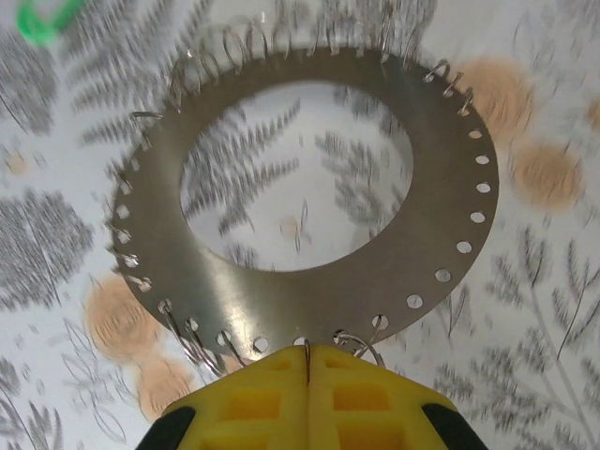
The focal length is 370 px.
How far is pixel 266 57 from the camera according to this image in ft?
0.57

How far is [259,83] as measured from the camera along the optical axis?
0.564 feet

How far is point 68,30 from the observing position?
0.18m

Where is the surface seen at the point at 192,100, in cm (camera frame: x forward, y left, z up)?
(17.5, 5.3, 5.9)

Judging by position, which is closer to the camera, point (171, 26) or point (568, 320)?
point (568, 320)

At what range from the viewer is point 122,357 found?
174mm

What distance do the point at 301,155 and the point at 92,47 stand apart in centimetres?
12.1

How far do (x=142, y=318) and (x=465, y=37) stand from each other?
0.20 meters

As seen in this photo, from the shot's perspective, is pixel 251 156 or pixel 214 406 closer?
pixel 214 406

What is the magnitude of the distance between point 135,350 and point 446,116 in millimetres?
178

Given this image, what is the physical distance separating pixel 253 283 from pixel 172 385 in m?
0.07

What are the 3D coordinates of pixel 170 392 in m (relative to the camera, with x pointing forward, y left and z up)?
(0.171, 0.062, -0.079)

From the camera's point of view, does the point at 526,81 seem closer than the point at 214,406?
No

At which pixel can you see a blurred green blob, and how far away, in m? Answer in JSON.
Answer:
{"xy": [42, 17], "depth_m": 0.184}

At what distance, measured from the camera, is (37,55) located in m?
0.18

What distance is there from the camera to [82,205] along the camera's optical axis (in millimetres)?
179

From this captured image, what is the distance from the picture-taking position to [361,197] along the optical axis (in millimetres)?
167

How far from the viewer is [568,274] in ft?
0.52
